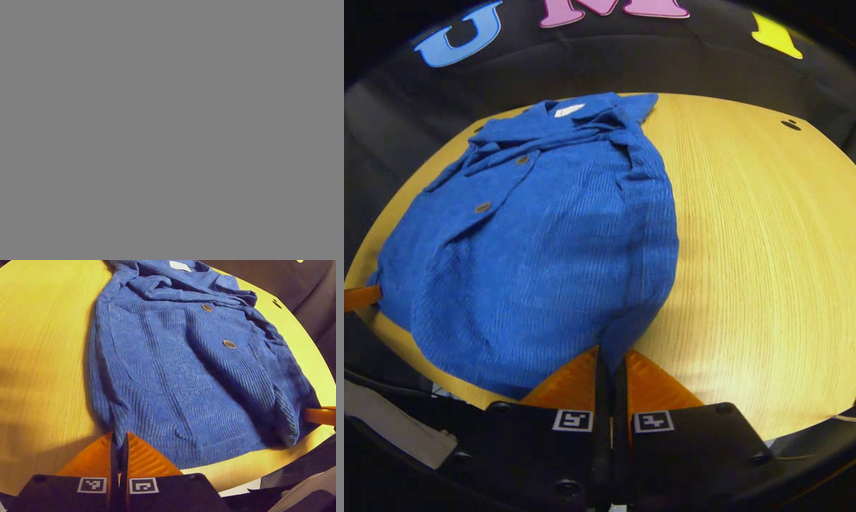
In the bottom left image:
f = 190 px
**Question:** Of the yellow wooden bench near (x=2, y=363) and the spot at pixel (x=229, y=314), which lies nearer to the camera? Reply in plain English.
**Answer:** The yellow wooden bench near (x=2, y=363) is nearer.

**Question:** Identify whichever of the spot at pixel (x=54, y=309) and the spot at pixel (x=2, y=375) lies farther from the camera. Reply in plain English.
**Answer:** The spot at pixel (x=54, y=309) is farther.

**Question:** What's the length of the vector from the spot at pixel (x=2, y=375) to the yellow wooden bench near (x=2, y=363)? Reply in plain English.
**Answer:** It comes to 1.9 cm.

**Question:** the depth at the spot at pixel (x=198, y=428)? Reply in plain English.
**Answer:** The depth is 19.0 cm.

